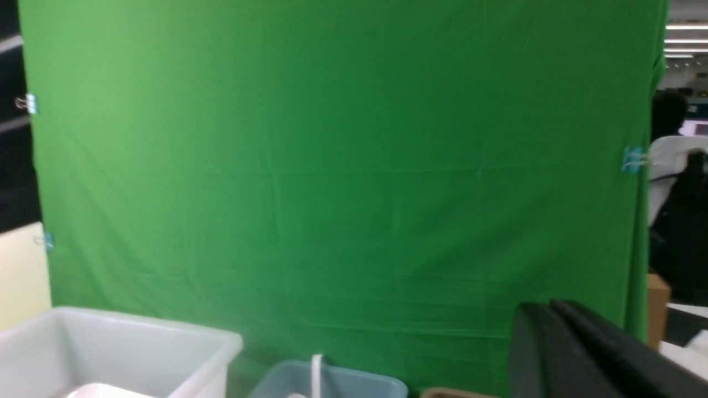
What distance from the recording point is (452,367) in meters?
0.76

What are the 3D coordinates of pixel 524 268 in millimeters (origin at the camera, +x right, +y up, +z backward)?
(224, -85, -702)

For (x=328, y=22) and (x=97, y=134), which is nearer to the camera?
(x=328, y=22)

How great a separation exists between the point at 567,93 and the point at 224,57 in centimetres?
50.1

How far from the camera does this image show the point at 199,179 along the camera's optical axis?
0.83 m

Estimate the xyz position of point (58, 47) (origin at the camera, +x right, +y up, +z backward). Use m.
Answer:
(-0.525, 0.278, -0.867)

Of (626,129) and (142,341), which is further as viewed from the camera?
(142,341)

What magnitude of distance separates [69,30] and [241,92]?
0.34m

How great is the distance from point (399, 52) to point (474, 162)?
18.6 cm

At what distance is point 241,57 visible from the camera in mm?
768

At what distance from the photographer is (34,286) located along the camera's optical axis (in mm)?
984

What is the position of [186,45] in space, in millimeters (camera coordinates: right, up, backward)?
(-279, 257, -792)

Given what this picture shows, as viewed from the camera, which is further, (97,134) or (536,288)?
(97,134)

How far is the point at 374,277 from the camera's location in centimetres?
77.2

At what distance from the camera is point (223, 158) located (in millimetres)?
811

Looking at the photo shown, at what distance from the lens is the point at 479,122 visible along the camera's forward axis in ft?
2.23

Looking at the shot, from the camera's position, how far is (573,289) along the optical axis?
688 mm

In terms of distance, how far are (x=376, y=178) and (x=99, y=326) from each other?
0.56 m

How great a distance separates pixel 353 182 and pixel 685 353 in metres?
0.83

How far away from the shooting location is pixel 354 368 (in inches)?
32.04

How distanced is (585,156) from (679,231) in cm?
79.0
